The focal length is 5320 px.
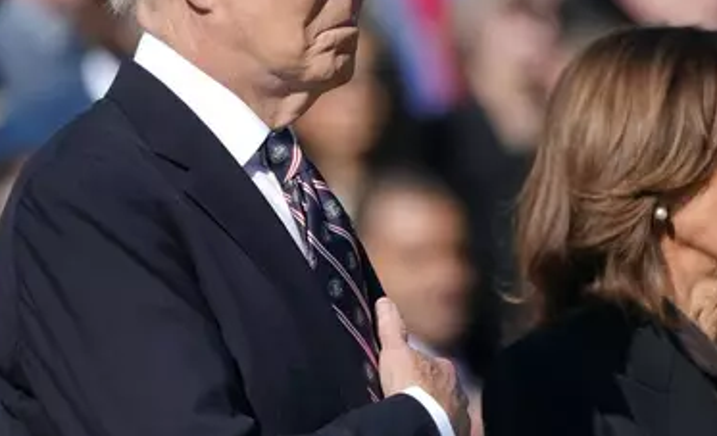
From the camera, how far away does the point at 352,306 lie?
23.4 feet

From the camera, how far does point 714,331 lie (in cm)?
866

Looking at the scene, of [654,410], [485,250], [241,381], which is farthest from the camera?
[485,250]

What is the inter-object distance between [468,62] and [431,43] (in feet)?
1.75

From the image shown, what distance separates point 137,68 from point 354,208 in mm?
6725

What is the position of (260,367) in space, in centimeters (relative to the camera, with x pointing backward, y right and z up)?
(-667, -12, -19)

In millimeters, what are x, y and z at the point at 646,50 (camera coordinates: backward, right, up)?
(-8631, 468, 271)

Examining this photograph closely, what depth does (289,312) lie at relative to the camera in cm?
678

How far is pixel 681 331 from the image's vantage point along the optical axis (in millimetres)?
8493

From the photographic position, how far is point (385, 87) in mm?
15178

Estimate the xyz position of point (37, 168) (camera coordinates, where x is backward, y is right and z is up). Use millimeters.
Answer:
(-6865, -413, 64)

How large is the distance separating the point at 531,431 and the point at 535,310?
78cm

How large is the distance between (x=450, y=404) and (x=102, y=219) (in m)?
0.60

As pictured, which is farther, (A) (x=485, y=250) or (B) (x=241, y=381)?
(A) (x=485, y=250)

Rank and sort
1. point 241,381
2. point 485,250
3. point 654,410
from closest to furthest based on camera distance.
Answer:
point 241,381
point 654,410
point 485,250

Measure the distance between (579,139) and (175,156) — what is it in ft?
6.07

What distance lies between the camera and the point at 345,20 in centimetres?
700

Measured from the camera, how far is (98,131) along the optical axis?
6.93m

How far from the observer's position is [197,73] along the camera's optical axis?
23.1ft

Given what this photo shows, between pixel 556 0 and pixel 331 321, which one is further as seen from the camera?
pixel 556 0

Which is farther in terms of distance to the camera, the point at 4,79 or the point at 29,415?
the point at 4,79

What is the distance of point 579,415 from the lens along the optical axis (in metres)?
8.20

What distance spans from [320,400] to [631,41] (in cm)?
204
